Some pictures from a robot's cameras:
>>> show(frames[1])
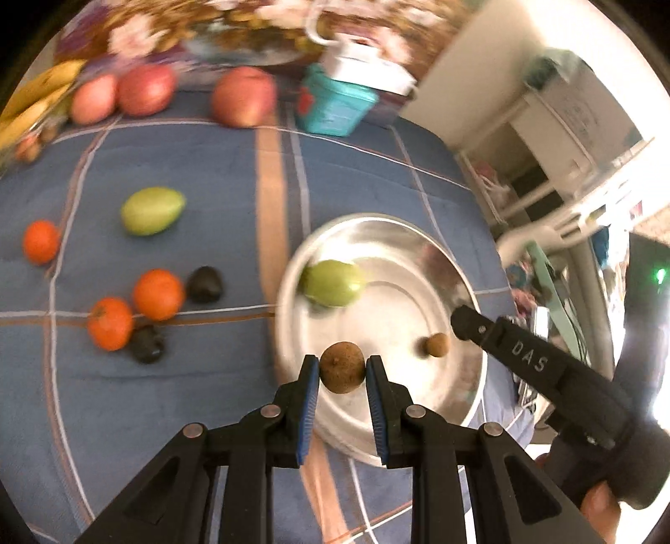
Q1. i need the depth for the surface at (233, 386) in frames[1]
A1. Approx. 16.4 cm

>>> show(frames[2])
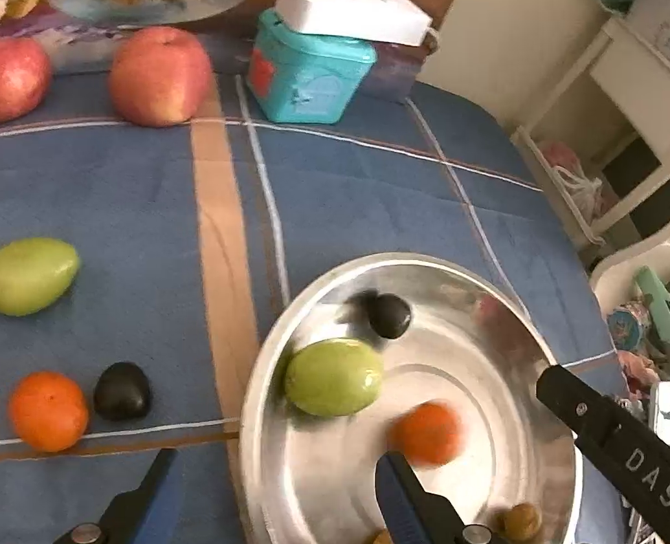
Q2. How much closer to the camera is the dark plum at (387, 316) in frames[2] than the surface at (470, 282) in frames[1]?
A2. 11.3 cm

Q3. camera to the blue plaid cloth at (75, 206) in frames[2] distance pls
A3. Approx. 19.7 cm

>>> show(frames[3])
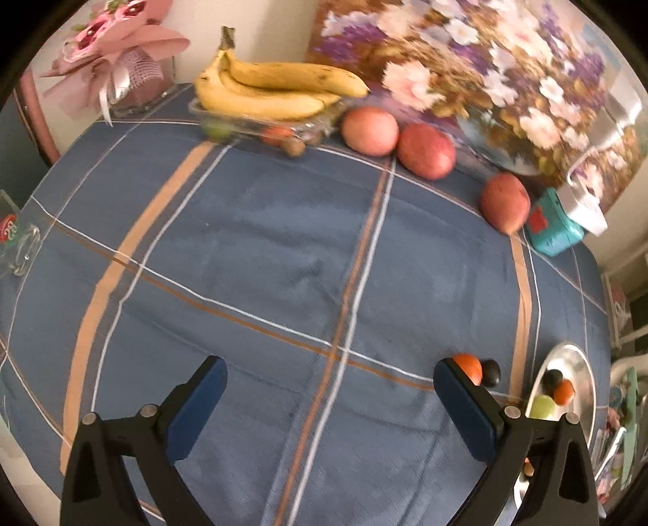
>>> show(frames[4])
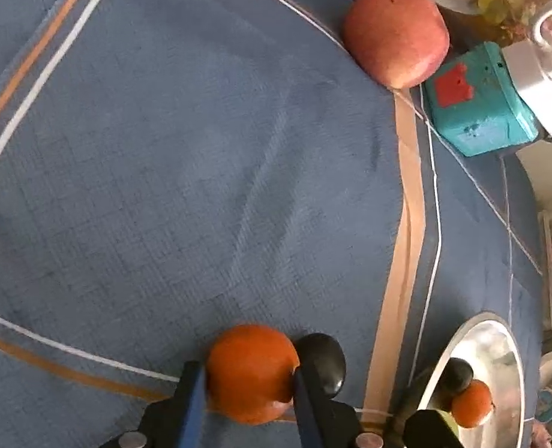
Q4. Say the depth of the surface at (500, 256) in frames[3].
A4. Approx. 25.5 cm

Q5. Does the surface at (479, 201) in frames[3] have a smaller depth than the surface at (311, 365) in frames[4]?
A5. Nope

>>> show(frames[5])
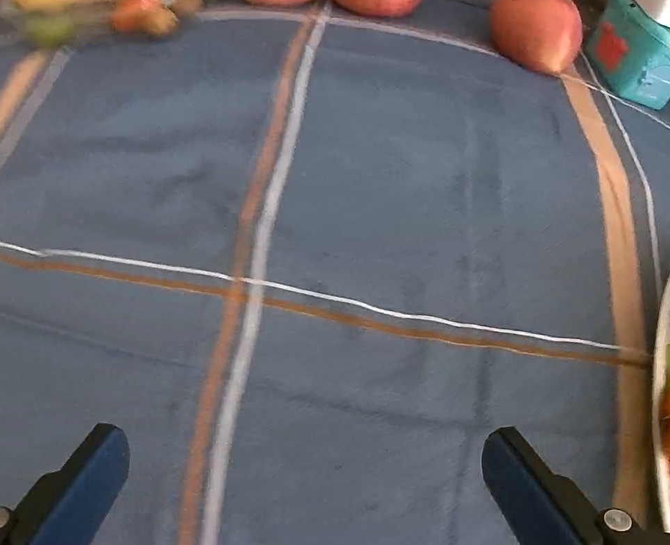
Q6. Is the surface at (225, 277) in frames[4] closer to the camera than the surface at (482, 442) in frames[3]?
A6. Nope

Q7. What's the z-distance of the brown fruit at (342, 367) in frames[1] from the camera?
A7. Approx. 11.7 cm

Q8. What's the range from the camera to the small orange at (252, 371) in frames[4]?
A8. Approx. 11.1 cm

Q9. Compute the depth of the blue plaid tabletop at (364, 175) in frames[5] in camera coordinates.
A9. Approx. 22.1 cm

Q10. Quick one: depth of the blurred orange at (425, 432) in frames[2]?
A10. Approx. 19.5 cm

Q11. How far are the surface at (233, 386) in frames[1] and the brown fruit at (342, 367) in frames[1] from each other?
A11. Approx. 9.6 cm

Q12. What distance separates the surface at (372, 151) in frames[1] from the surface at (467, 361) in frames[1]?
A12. Approx. 31.0 cm

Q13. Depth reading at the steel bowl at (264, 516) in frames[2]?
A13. Approx. 13.1 cm

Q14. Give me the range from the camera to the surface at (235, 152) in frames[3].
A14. Approx. 25.6 cm

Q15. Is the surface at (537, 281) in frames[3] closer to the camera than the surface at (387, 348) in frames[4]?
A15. Nope

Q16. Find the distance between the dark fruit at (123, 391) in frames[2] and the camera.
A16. Approx. 14.7 cm

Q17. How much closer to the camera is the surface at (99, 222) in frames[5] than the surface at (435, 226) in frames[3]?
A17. 5.6 cm

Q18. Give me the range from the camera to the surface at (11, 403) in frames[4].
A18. Approx. 8.2 cm

